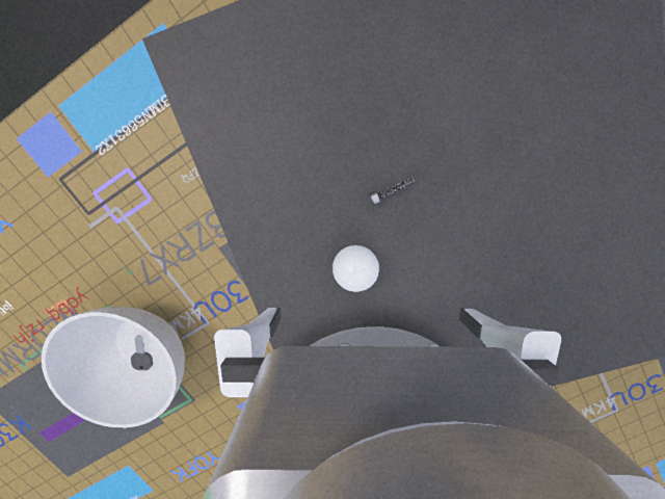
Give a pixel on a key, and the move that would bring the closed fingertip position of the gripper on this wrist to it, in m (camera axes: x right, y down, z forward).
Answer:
[140, 356], offset (-0.215, 0.068, 0.096)

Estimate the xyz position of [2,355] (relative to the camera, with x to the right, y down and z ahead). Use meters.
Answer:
(-0.343, 0.110, 0.252)

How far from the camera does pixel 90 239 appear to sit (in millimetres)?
226

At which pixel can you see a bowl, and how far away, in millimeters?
(106,369), 238 millimeters

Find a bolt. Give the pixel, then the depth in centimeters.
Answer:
[390, 190], 20.8 centimeters

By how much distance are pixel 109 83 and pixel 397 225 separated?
26.9 cm

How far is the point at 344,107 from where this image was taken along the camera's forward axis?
0.202 m

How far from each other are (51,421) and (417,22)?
1.753ft

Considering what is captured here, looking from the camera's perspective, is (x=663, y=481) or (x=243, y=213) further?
(x=663, y=481)

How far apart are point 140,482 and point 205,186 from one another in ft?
1.179

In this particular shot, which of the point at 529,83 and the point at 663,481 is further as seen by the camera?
the point at 663,481

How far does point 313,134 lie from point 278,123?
3.0 cm

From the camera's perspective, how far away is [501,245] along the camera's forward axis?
0.745 ft

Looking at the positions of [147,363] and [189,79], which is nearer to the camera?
[189,79]

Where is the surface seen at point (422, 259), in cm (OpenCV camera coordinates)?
(8.5, 0.9, 23.0)

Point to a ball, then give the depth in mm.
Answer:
(355, 268), 191 mm

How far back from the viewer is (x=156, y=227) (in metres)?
0.224

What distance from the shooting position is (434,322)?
243 mm

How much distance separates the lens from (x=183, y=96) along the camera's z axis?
20.0 cm

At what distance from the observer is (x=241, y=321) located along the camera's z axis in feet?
0.800

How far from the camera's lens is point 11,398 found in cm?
26.3
